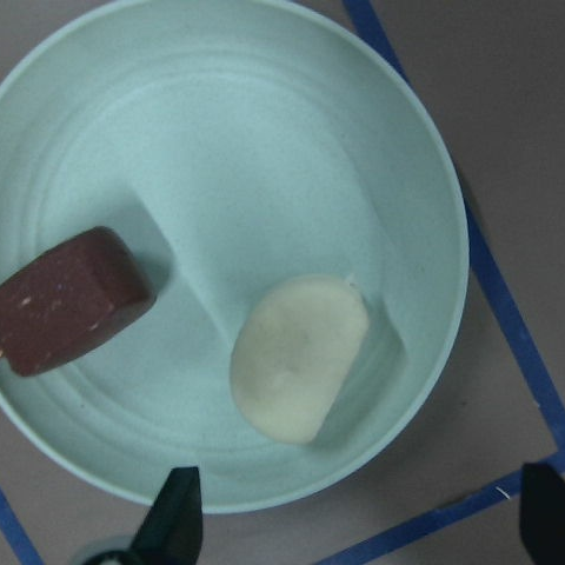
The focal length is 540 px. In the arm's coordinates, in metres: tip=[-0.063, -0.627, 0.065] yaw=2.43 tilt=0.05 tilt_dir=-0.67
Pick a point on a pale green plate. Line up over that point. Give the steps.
Pale green plate: at (247, 144)
Going straight down, the gripper lands at: (353, 419)
Error right in the image ≈ -0.040 m
Error up in the image ≈ 0.105 m
Image right, in the arm's axes = (cos(yaw), sin(yaw)) = (cos(2.43), sin(2.43)) = (-0.757, 0.653)
Image up, in the arm's axes = (-sin(yaw), cos(yaw)) = (-0.653, -0.757)
Move = error right × image right + error up × image up = -0.040 × (-0.757, 0.653) + 0.105 × (-0.653, -0.757) = (-0.038, -0.106) m
New position = tip + move = (-0.063, -0.627) + (-0.038, -0.106) = (-0.101, -0.733) m
Length of the move = √((-0.038)² + (-0.106)²) = 0.113 m
Lined up before moving (within 0.02 m)? 0.113 ≥ 0.02, so no
